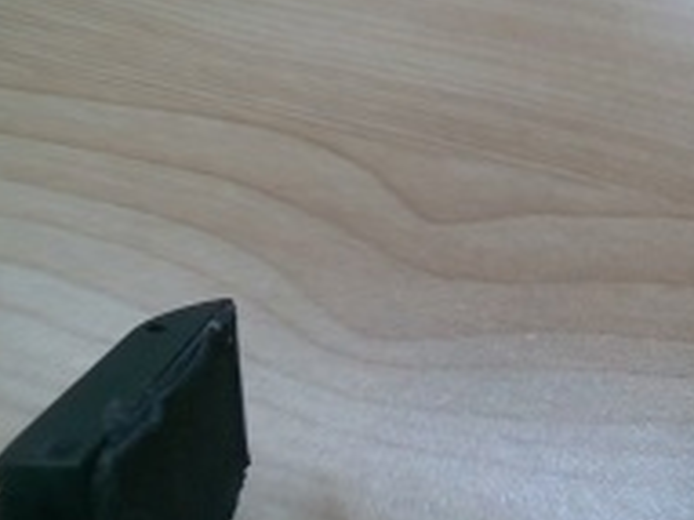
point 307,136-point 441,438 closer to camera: Point 441,438.
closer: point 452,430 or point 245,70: Point 452,430.
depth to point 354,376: 13.0 cm.
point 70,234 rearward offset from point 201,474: 7.1 cm.
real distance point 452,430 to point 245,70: 9.1 cm.
